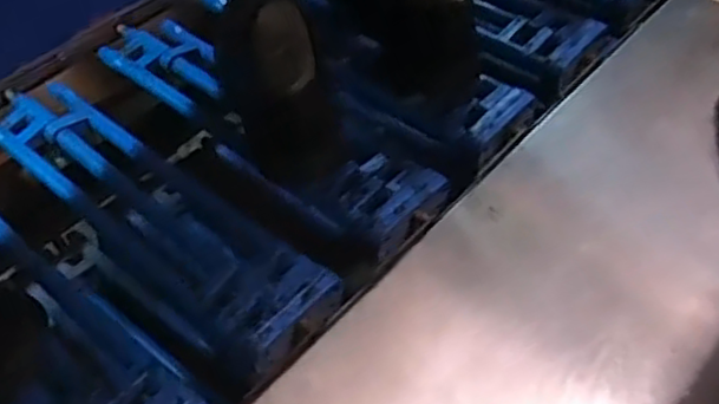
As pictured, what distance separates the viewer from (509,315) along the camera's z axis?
0.597 meters

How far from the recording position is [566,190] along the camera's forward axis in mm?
670

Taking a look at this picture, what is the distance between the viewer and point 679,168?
0.701 meters

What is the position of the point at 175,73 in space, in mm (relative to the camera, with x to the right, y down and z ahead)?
(-190, -132, 818)

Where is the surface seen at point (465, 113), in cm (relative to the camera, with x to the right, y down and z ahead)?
(9.7, -8.3, 77.4)

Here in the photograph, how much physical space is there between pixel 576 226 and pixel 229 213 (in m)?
0.297

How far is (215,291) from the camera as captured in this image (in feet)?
2.096

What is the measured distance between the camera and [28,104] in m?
0.766

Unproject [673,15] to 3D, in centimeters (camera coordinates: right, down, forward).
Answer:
(30.1, -18.1, 81.1)

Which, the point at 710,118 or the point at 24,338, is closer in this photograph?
the point at 24,338

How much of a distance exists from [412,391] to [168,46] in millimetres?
465

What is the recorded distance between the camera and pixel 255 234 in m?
0.699

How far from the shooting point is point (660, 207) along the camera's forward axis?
66.5cm

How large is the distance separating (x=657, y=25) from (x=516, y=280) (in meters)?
0.336

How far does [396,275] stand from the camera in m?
0.602

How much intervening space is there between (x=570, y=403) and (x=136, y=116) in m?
0.598

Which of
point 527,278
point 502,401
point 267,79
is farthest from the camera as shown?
point 267,79

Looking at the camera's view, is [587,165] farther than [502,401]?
Yes

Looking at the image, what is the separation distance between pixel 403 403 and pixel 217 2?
0.516 m

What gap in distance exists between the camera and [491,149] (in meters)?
0.763

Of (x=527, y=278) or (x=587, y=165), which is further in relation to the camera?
(x=587, y=165)

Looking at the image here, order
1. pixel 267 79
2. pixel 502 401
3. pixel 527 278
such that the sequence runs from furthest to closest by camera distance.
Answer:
pixel 267 79
pixel 527 278
pixel 502 401

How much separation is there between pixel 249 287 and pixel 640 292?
0.285m
